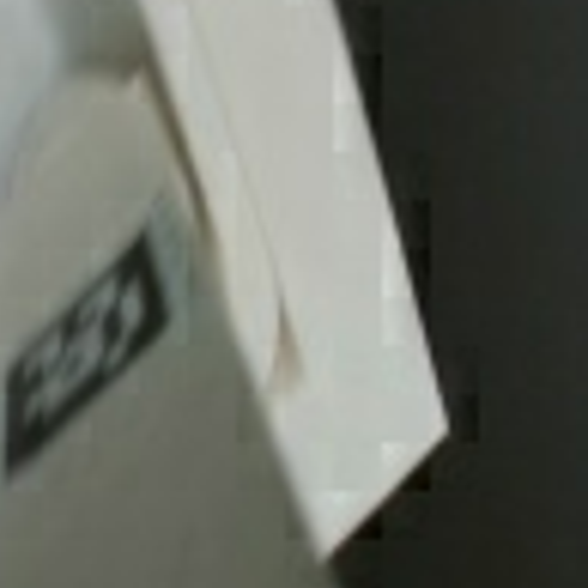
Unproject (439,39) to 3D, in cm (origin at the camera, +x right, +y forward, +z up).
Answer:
(2.9, 19.7, 2.9)

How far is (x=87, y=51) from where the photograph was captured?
0.175m

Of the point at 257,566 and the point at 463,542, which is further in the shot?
the point at 463,542

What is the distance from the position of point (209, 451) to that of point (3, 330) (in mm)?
54

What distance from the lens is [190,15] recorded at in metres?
0.155

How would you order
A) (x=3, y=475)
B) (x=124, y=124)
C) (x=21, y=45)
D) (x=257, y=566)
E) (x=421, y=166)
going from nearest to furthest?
(x=257, y=566) < (x=3, y=475) < (x=124, y=124) < (x=21, y=45) < (x=421, y=166)

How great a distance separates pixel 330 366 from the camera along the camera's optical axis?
172 mm

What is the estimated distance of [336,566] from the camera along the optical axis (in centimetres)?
21.2

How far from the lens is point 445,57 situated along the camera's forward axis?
19.8cm

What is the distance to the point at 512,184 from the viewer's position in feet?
0.679

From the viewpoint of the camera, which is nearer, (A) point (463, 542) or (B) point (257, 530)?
(B) point (257, 530)

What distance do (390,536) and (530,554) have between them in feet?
0.107

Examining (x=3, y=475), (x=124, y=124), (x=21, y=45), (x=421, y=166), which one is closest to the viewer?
(x=3, y=475)

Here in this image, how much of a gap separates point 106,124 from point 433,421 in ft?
0.222

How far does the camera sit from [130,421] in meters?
0.089

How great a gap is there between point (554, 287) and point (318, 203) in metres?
0.069

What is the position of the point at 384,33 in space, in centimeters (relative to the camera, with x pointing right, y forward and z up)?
(1.8, 19.4, 2.9)

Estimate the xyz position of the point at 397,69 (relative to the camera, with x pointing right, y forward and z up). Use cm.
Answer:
(2.0, 19.6, 2.5)

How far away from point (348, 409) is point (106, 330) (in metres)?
0.077

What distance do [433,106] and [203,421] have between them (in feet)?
0.413

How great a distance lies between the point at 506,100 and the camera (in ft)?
0.667

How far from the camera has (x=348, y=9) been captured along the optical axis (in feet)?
0.627

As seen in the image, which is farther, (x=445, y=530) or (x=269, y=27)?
(x=445, y=530)
